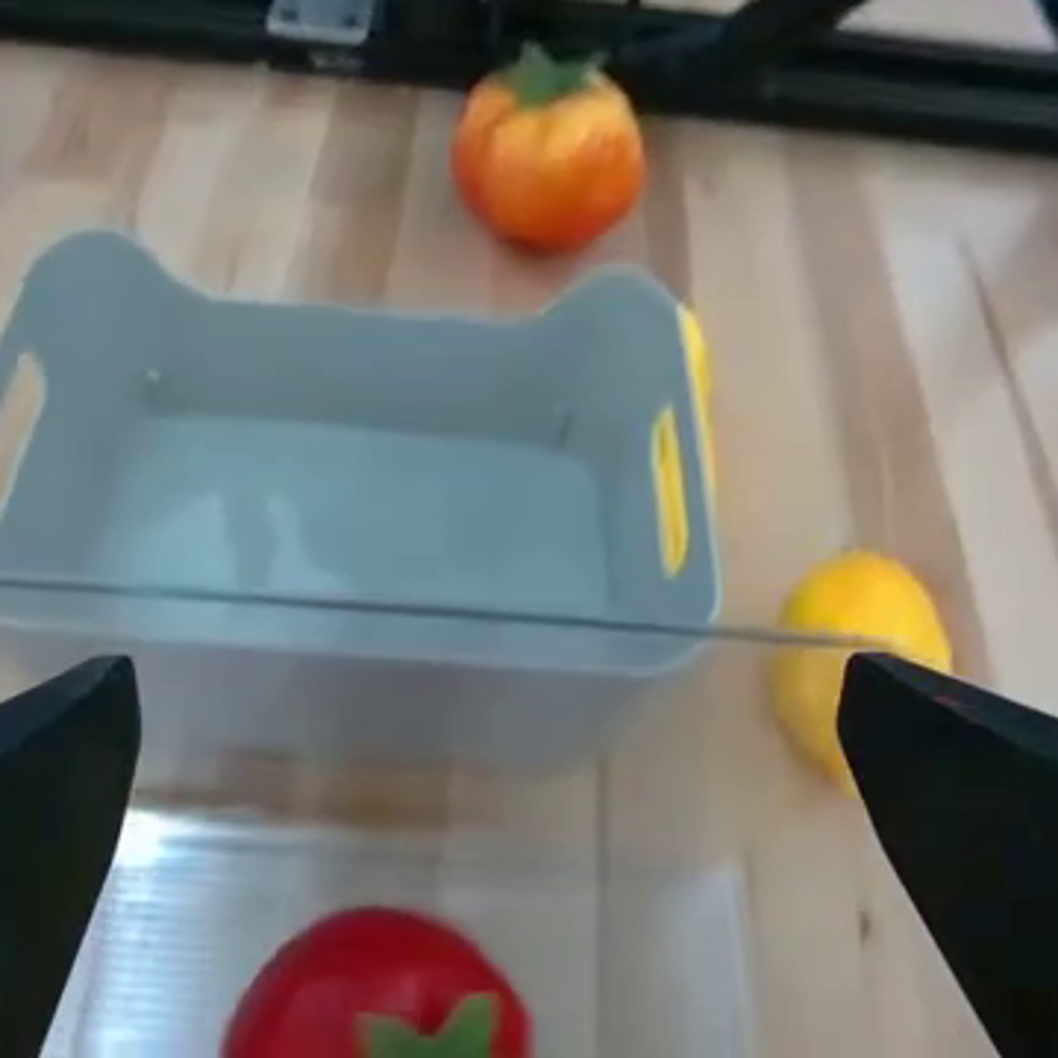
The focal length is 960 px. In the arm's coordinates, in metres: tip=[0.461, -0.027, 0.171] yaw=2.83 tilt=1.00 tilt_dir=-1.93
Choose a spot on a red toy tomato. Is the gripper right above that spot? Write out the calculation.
Red toy tomato: at (377, 985)
Spot straight below the gripper: (415, 958)
Error right in the image ≈ -0.009 m
Error up in the image ≈ -0.006 m
Image right, in the arm's axes = (cos(yaw), sin(yaw)) = (cos(2.83), sin(2.83)) = (-0.952, 0.307)
Image up, in the arm's axes = (-sin(yaw), cos(yaw)) = (-0.307, -0.952)
Move = error right × image right + error up × image up = -0.009 × (-0.952, 0.307) + (-0.006) × (-0.307, -0.952) = (0.010, 0.003) m
Target = tip + move = (0.461, -0.027) + (0.010, 0.003) = (0.471, -0.024) m
Length of the move = √(0.010² + 0.003²) = 0.010 m
Lined up (within 0.02 m)? 0.010 < 0.02, so yes
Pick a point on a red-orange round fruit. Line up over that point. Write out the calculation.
Red-orange round fruit: at (548, 142)
Spot straight below the gripper: (415, 958)
Error right in the image ≈ 0.055 m
Error up in the image ≈ 0.299 m
Image right, in the arm's axes = (cos(yaw), sin(yaw)) = (cos(2.83), sin(2.83)) = (-0.952, 0.307)
Image up, in the arm's axes = (-sin(yaw), cos(yaw)) = (-0.307, -0.952)
Move = error right × image right + error up × image up = 0.055 × (-0.952, 0.307) + 0.299 × (-0.307, -0.952) = (-0.144, -0.268) m
Target = tip + move = (0.461, -0.027) + (-0.144, -0.268) = (0.317, -0.295) m
Length of the move = √((-0.144)² + (-0.268)²) = 0.304 m
Lined up before the move (within 0.02 m)? 0.304 ≥ 0.02, so no
